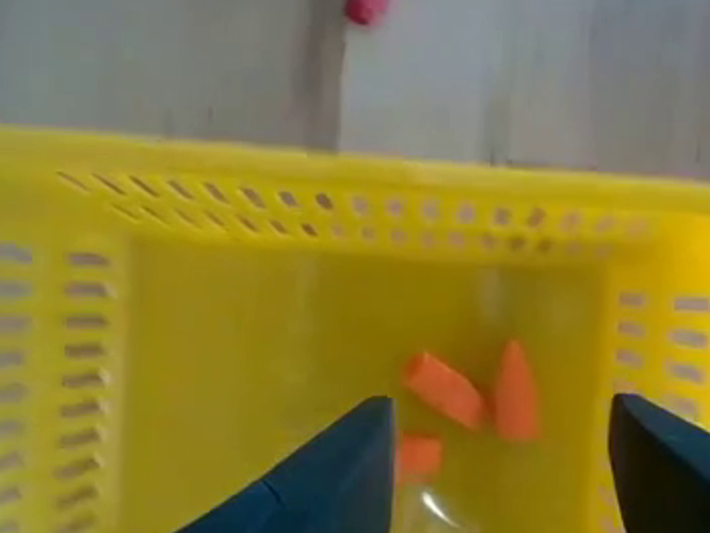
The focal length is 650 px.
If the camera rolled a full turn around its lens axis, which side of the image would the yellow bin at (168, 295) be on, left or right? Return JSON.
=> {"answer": "left"}
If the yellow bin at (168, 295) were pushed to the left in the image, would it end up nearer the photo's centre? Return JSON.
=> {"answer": "no"}
